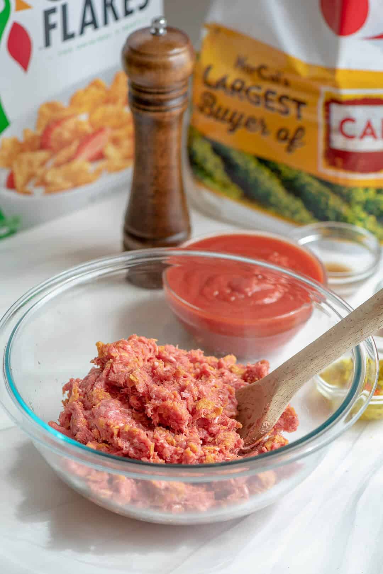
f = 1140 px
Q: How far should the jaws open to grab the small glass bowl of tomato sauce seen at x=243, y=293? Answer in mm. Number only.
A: 113
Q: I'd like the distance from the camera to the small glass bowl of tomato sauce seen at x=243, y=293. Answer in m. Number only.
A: 0.814
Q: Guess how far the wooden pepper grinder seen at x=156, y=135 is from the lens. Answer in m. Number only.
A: 0.856
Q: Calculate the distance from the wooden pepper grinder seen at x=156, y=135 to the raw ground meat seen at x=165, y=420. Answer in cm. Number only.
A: 25.4
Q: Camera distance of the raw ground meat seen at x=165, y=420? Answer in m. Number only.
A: 0.695
